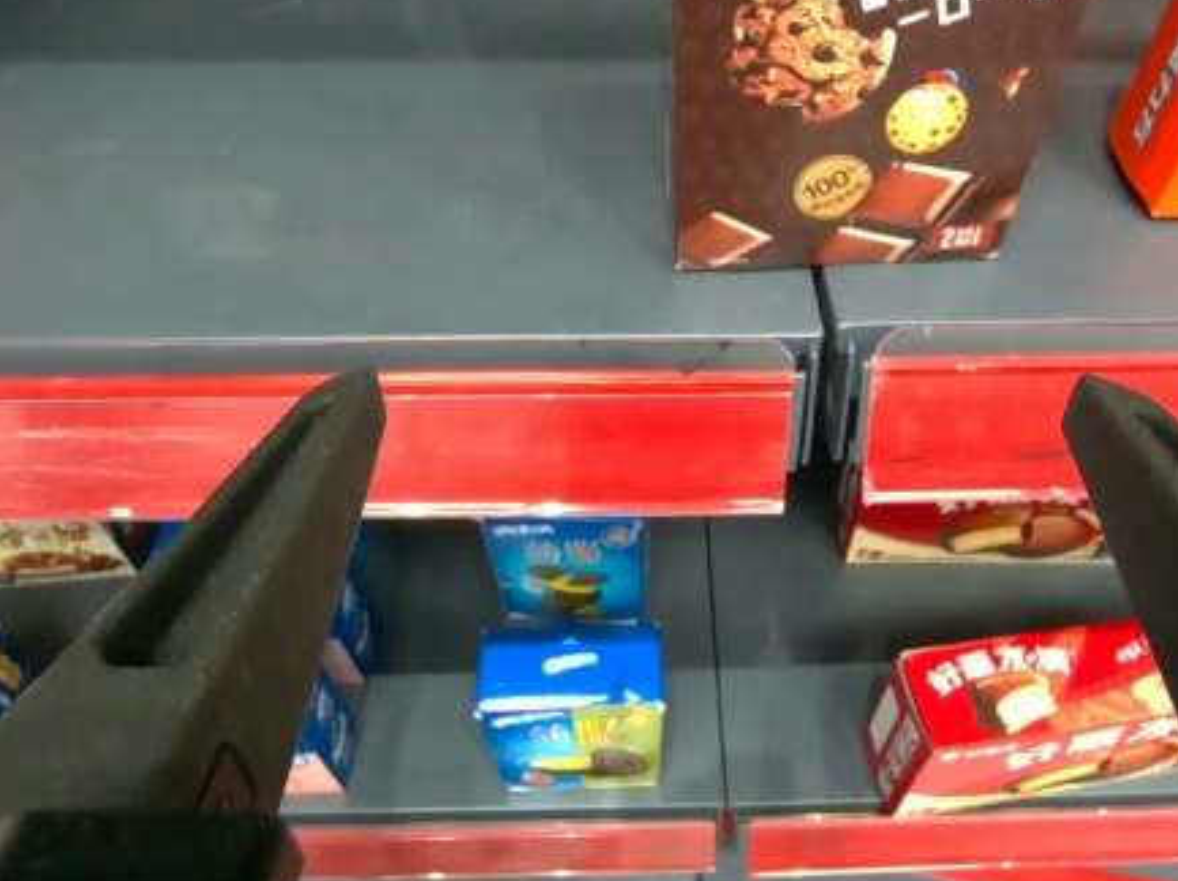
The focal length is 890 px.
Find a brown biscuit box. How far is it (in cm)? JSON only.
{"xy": [869, 47], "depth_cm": 18.3}
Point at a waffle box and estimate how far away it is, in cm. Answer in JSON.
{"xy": [1027, 713], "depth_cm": 43.4}
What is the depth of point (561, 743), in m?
0.45
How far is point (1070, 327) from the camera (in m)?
0.21
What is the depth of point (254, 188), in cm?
25.6
